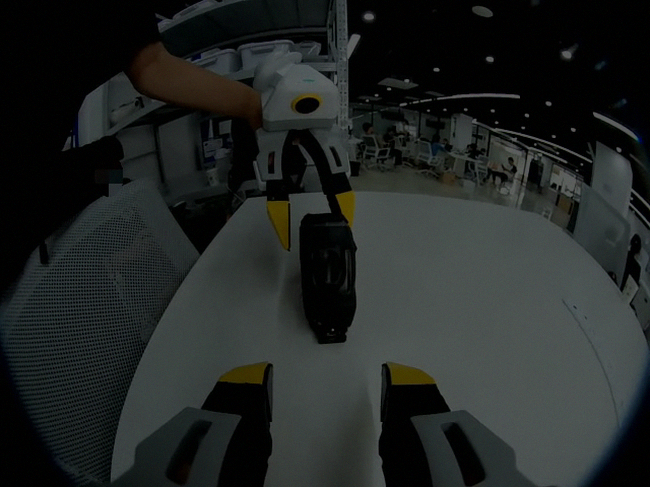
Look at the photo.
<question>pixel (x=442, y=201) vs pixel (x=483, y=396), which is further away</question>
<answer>pixel (x=442, y=201)</answer>
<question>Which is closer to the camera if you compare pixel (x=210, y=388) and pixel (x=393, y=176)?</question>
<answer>pixel (x=210, y=388)</answer>
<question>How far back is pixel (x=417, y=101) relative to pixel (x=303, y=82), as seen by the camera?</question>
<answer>384.1 centimetres</answer>
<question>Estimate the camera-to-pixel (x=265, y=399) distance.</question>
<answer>7.3 centimetres</answer>
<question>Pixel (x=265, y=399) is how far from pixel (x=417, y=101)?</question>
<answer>602.0 centimetres</answer>
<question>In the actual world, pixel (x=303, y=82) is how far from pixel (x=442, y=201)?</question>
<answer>48.7 centimetres</answer>
